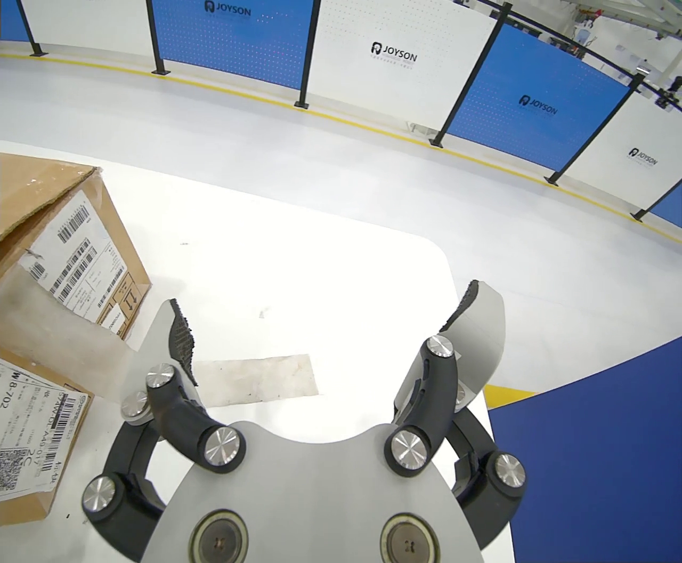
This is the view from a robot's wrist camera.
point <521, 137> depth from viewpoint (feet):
7.8
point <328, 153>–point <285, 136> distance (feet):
1.2
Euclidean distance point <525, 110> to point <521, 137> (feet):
0.9
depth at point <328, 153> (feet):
6.5
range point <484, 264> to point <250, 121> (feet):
6.7
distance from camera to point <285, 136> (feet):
6.6
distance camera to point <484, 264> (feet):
5.1
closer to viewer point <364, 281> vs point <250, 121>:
point <364, 281>
